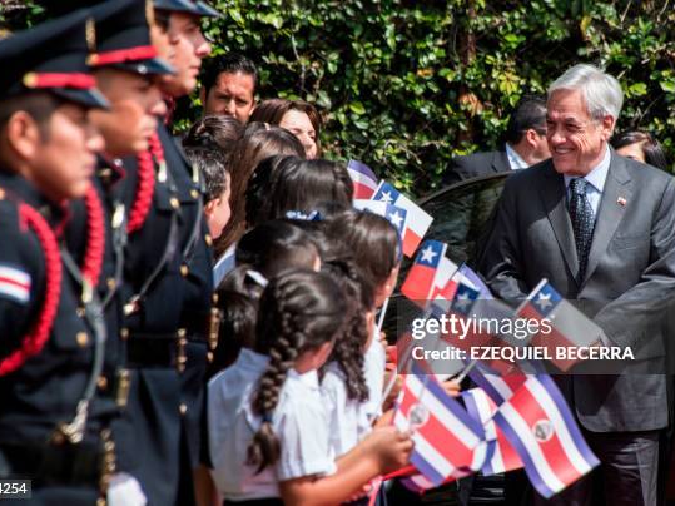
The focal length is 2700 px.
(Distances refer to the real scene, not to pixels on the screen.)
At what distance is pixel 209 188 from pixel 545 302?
131cm

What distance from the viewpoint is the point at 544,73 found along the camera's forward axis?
66.1ft

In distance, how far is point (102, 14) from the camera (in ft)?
20.0

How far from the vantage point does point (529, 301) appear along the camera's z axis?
915 cm

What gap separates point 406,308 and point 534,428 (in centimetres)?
387

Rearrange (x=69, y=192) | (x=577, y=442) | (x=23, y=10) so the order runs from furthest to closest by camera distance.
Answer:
1. (x=23, y=10)
2. (x=577, y=442)
3. (x=69, y=192)

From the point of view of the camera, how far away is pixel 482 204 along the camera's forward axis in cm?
1306

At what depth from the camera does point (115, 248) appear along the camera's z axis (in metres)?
6.09

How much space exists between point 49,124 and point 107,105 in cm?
19

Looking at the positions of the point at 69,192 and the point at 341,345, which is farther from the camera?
the point at 341,345

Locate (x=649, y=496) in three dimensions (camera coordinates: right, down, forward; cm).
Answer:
(120, 94, 1043)

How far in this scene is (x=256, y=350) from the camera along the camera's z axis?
24.3 feet

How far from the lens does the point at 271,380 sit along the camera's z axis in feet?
23.1

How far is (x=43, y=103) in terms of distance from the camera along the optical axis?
528cm

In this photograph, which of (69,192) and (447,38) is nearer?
(69,192)

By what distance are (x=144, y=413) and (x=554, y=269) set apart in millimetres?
3981

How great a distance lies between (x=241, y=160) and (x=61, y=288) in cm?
538

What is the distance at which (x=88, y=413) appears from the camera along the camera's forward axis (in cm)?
554

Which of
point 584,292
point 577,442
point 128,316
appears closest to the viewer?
point 128,316

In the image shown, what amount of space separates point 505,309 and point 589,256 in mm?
424

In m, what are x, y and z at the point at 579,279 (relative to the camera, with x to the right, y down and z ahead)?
(0.93, 0.10, 10.43)

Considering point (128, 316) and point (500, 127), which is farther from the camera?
point (500, 127)

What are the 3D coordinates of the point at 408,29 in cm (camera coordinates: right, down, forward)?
(51, -160, 1927)
